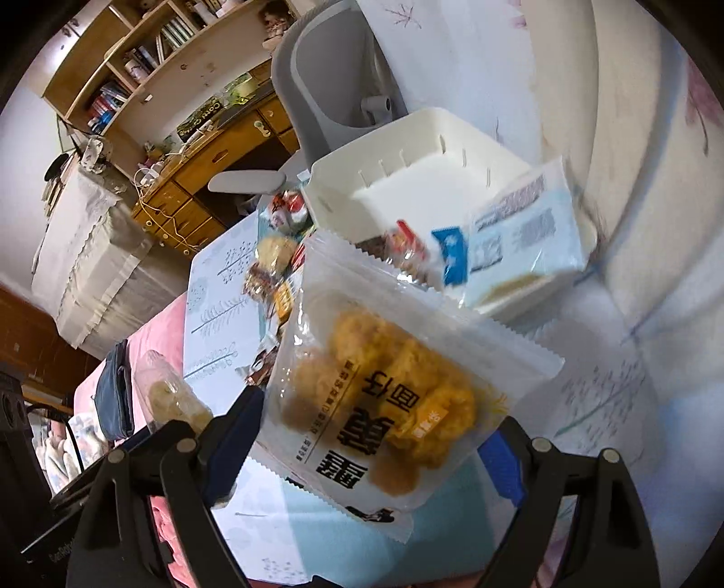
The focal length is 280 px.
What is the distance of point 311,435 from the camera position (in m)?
0.090

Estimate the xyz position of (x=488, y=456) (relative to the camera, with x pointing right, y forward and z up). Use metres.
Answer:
(0.044, 0.081, -0.051)

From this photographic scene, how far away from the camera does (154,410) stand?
0.112 meters

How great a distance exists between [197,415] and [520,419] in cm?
26.8

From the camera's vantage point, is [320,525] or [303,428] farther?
[320,525]

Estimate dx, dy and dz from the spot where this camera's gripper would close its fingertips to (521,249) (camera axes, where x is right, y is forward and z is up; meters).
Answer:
(0.140, 0.085, 0.092)

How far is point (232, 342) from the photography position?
40.2 cm

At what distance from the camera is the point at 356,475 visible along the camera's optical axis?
0.089m

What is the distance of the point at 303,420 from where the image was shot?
9.0 centimetres

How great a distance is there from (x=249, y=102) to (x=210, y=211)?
58.5cm

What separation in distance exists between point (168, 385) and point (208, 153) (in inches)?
46.01

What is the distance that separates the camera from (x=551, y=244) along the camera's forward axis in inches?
7.21

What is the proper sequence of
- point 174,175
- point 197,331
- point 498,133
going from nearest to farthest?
point 498,133 → point 197,331 → point 174,175

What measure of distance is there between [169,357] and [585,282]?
0.940 meters

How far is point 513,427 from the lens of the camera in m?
0.075

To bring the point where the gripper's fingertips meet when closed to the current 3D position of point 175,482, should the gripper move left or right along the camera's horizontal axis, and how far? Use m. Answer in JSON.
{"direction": "left", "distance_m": 0.048}

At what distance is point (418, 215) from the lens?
1.185ft

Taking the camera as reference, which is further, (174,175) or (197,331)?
(174,175)

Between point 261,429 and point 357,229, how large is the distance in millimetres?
335

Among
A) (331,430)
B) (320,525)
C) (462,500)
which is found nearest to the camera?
(331,430)

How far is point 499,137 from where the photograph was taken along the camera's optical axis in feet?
1.036

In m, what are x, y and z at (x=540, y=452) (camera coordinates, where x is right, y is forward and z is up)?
(0.053, 0.063, -0.042)

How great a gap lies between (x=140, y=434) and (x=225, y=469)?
14.3cm

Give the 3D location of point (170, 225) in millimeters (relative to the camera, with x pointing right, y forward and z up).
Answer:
(-970, 1100, 435)

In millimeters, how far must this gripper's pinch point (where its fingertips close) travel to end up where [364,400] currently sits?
47

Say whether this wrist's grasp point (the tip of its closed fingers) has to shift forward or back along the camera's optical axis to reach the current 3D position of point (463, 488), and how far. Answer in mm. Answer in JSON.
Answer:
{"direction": "forward", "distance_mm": 90}
